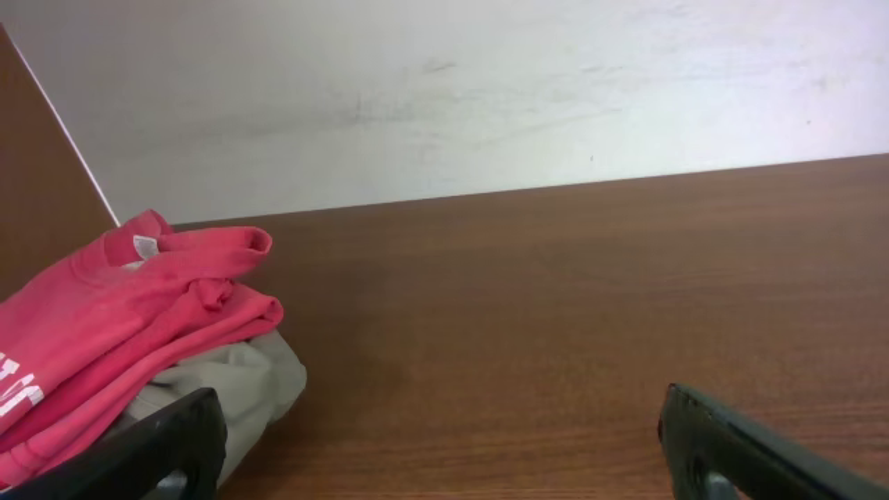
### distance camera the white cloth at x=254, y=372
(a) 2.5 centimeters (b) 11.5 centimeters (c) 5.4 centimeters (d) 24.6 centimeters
d

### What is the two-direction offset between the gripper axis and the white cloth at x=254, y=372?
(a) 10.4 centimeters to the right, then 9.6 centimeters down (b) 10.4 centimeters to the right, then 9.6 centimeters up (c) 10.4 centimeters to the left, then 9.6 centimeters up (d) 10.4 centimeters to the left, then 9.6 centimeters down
d

